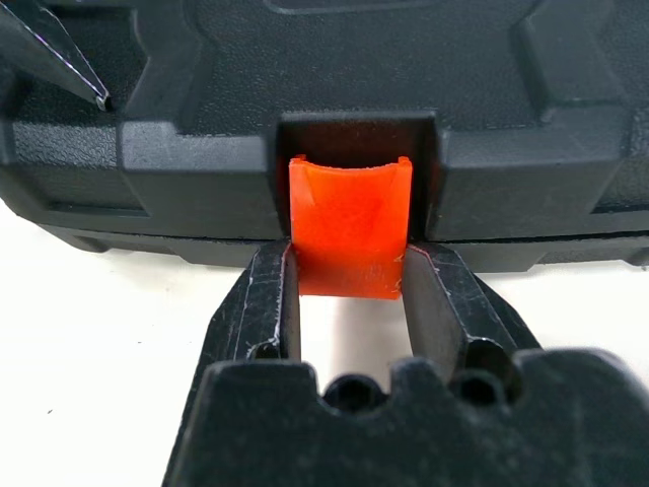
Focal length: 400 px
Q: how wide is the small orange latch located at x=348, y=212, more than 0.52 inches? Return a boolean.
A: True
